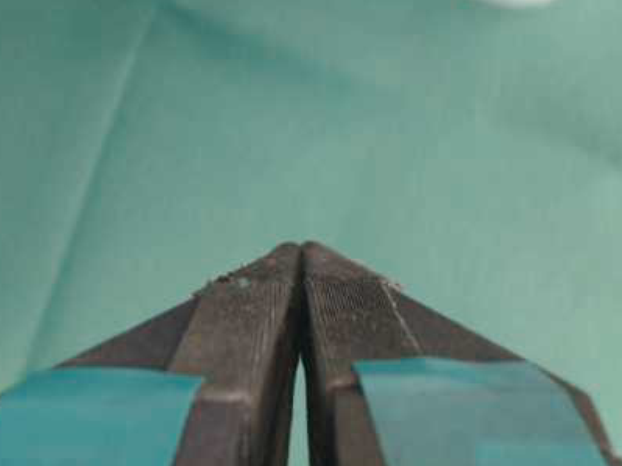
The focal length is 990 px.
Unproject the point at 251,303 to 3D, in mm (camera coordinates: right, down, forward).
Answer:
(-7, 8, 115)

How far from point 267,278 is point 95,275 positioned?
0.200 m

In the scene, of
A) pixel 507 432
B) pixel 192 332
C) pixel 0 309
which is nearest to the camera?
pixel 507 432

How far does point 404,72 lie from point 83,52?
10.4cm

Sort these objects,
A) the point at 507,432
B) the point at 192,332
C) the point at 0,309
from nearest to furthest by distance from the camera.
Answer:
the point at 507,432 → the point at 192,332 → the point at 0,309

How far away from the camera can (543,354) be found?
1.050ft

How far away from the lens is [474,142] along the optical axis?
12.59 inches

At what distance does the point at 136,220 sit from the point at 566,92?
14.4cm

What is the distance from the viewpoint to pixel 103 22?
31.7cm

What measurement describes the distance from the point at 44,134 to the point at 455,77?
0.133m

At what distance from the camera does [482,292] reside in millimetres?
319

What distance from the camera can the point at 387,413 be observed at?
8.0 centimetres

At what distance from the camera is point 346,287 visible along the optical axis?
0.121 meters

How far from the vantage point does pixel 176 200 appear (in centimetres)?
31.7

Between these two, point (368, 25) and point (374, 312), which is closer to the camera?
point (374, 312)

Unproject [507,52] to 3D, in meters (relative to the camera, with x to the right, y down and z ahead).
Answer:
(0.063, -0.058, 0.321)

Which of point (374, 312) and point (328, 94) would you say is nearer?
point (374, 312)

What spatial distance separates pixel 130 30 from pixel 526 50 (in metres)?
0.128

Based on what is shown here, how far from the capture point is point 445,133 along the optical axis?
320mm

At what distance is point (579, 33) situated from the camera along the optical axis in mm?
321

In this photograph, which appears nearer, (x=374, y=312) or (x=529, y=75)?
(x=374, y=312)

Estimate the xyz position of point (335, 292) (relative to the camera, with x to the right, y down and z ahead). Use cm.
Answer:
(0.3, 0.7, 11.9)

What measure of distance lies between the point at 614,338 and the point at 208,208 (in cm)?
13.7
